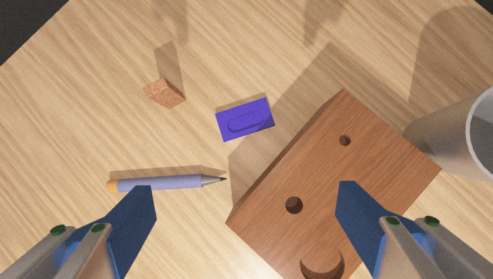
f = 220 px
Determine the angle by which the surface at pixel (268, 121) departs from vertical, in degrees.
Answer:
90
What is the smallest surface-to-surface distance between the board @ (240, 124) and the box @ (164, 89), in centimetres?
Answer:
4.3
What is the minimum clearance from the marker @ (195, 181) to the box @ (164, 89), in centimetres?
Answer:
8.4
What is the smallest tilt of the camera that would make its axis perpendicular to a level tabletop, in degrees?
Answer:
5
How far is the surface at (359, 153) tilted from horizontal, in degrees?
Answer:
0
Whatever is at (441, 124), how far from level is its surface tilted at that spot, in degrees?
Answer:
82
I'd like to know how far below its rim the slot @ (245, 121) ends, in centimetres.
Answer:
0.4
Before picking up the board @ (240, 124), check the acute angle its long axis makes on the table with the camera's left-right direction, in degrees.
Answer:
18
